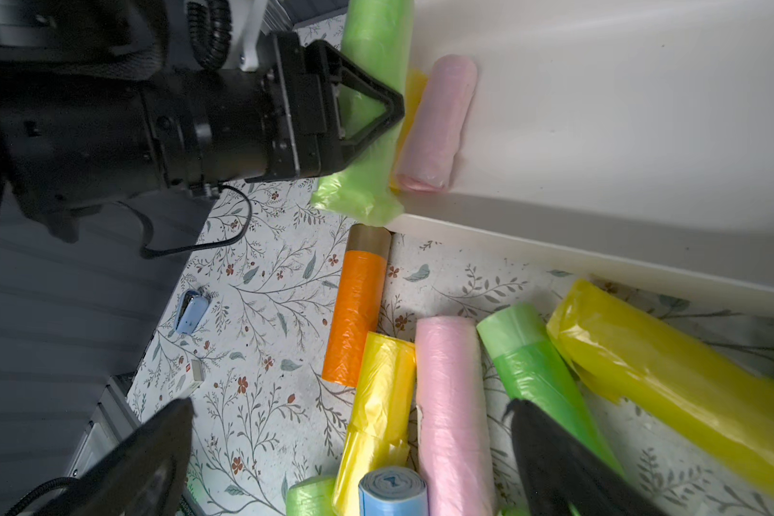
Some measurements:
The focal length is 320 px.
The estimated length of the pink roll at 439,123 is 143 mm.
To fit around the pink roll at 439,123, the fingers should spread 48 mm.
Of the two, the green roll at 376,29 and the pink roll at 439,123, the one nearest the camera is the green roll.
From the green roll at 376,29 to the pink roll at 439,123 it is 128 mm.
